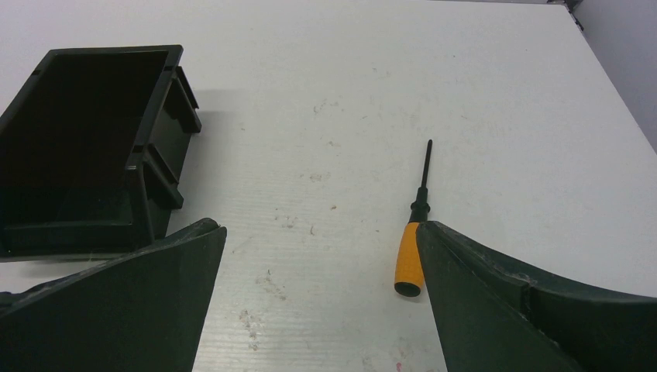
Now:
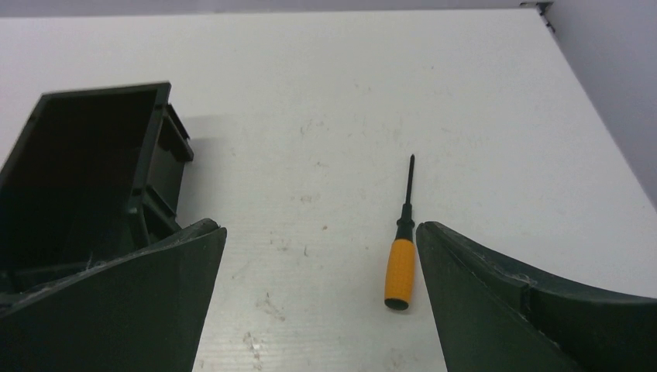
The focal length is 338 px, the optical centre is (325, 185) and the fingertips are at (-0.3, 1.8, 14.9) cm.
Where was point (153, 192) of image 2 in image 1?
[155, 152]
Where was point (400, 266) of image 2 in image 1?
[414, 248]
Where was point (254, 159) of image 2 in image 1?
[264, 134]
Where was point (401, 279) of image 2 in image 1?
[414, 263]
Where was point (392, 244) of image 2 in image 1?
[405, 227]
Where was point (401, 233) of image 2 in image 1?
[415, 217]
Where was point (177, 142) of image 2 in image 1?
[185, 109]
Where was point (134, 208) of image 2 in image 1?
[133, 166]
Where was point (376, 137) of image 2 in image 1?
[393, 120]
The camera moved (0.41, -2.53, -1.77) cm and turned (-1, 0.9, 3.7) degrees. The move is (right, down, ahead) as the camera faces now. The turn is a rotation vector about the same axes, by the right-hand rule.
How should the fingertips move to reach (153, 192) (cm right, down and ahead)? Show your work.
Same point in image 1: (155, 152)
Lens distortion: small
With the camera's turn undone = (155, 152) rotated by (1, -0.9, -3.7) degrees = (146, 157)
Disparity in y = 157 - 192 = -35 px
Pixels from centre = 157 - 185 = -28 px
Depth = (focal length * move down - pixels from centre * move ahead) / disparity = (338 * (-2.53) - (-28) * (-1.77)) / (-35) = (-855.14 - 49.56) / (-35) = -904.7 / (-35) = 25.8 cm
Right of the camera = (x - centre x) * depth / focal length = (153 - 325) * 25.8 / 338 = -13.1 cm
Down from the camera = (y - centre y) * depth / focal length = (192 - 185) * 25.8 / 338 = 0.5 cm
From the fingertips = (right, down, depth) - fingertips = (-13.1, 0.5, 25.8) - (-0.3, 1.8, 14.9) = (-12.8, -1.3, 10.9) cm
Between the fingers? no
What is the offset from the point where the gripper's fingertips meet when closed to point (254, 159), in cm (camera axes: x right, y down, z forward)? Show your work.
Same point in image 1: (264, 134)
Lens distortion: small
With the camera's turn undone = (264, 134) rotated by (1, -0.9, -3.7) degrees = (255, 132)
Disparity in y = 132 - 159 = -27 px
Pixels from centre = 132 - 185 = -53 px
Depth = (focal length * move down - pixels from centre * move ahead) / disparity = (338 * (-2.53) - (-53) * (-1.77)) / (-27) = (-855.14 - 93.81) / (-27) = -948.95 / (-27) = 35.1 cm
Right of the camera = (x - centre x) * depth / focal length = (254 - 325) * 35.1 / 338 = -7.4 cm
Down from the camera = (y - centre y) * depth / focal length = (159 - 185) * 35.1 / 338 = -2.7 cm
From the fingertips = (right, down, depth) - fingertips = (-7.4, -2.7, 35.1) - (-0.3, 1.8, 14.9) = (-7.1, -4.5, 20.2) cm
Between the fingers? no
